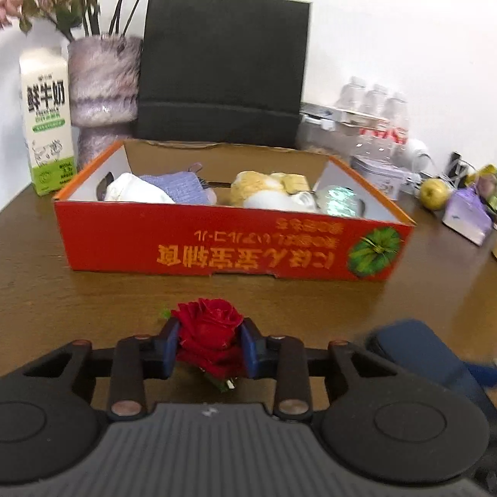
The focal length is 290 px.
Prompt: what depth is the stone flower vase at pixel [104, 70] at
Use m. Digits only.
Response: 0.325

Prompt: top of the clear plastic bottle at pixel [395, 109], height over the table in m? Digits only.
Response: 0.210

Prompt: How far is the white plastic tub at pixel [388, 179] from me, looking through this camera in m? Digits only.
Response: 0.446

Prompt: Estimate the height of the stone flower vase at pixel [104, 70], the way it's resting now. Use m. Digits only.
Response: 0.224

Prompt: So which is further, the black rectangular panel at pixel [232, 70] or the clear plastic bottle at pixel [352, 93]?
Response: clear plastic bottle

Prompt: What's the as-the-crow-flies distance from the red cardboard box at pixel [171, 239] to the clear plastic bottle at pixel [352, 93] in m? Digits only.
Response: 0.506

